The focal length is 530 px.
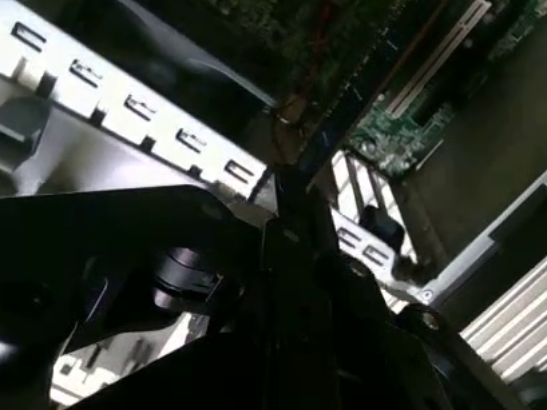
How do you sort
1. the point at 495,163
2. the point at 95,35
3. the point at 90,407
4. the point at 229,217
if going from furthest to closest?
the point at 495,163 > the point at 95,35 > the point at 229,217 > the point at 90,407

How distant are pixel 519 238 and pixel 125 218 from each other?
0.186 m

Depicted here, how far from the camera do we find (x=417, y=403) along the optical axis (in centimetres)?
7.6

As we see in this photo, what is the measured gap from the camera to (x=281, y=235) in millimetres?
113

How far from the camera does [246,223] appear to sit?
0.116 m

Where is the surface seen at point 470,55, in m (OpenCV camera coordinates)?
(0.125, -0.095, 0.337)

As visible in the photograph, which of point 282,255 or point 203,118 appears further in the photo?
point 203,118

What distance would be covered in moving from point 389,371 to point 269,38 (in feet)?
0.958

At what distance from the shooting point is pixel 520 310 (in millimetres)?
445

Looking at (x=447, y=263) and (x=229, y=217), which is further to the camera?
(x=447, y=263)

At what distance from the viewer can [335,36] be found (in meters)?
0.340

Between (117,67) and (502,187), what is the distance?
0.654 ft

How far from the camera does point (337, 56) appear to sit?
0.345 metres

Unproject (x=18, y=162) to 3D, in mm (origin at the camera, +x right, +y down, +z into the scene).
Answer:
(-171, -29, 355)

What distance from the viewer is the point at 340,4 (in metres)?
0.331

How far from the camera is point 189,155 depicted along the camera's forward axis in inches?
8.19

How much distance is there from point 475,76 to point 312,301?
301 mm

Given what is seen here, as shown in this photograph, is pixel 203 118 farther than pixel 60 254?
Yes

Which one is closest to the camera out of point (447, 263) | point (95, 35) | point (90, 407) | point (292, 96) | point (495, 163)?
point (90, 407)

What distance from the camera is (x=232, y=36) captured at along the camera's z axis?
26.9cm

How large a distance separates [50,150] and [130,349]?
0.189 m

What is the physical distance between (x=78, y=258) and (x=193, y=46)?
0.470ft

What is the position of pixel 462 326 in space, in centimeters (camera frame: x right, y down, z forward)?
(8.8, 5.7, 24.5)
